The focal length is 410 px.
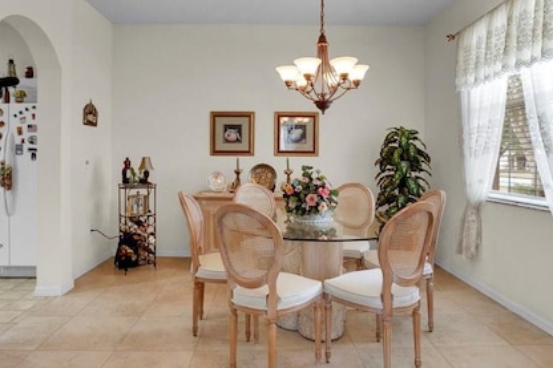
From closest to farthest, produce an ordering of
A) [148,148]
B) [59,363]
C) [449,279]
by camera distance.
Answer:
[59,363] → [449,279] → [148,148]

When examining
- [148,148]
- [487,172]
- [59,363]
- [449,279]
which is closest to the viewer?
[59,363]

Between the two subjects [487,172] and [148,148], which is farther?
[148,148]

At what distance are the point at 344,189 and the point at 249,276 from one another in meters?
1.68

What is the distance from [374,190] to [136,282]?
291 cm

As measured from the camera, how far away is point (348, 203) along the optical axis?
11.9 ft

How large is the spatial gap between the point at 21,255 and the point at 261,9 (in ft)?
11.7

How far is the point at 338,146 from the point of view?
5036 millimetres

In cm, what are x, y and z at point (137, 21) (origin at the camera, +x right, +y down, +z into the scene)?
(-168, -197, 478)

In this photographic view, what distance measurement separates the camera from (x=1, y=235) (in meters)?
4.05

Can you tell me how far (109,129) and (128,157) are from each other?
0.40 metres

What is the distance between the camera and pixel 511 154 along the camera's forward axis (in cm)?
345

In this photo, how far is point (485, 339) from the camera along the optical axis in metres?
2.85

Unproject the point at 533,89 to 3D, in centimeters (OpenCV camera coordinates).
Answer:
(182, -67, 285)

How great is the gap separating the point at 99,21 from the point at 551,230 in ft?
15.7

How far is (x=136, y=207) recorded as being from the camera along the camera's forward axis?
4571 mm

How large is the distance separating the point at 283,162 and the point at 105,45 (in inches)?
100

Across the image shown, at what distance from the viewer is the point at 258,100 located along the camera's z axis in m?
4.96

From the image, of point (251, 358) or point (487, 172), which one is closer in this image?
point (251, 358)

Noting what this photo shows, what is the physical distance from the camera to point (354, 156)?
5.05m

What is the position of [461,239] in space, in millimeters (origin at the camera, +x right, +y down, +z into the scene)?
(1767, 525, 3926)

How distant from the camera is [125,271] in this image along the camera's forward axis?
14.4 feet

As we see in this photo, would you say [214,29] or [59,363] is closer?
[59,363]
